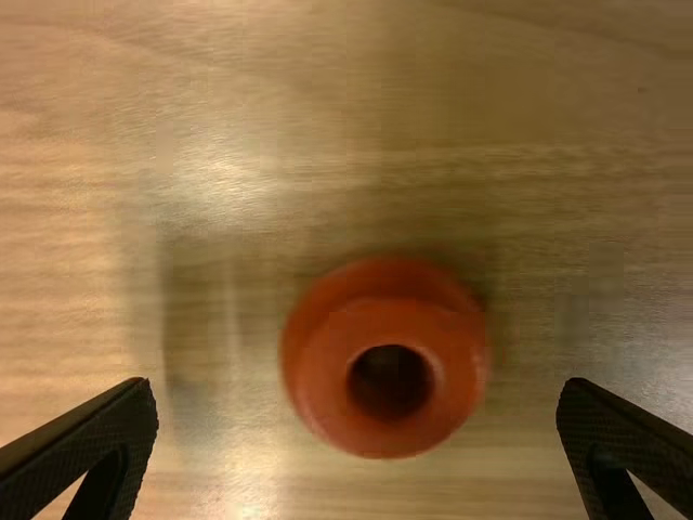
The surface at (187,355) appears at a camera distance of 4.0 inches.
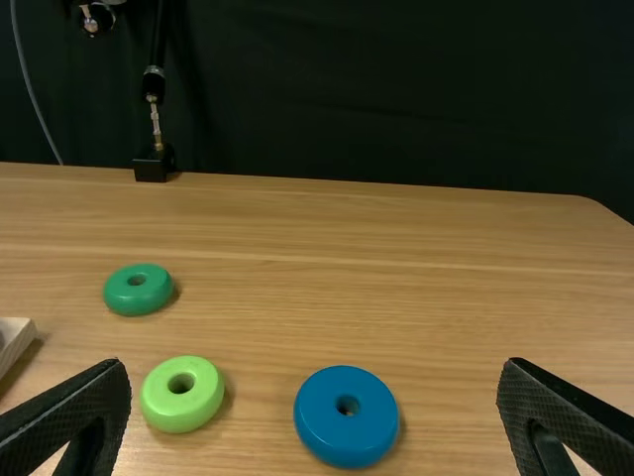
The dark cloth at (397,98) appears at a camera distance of 25.3 inches.
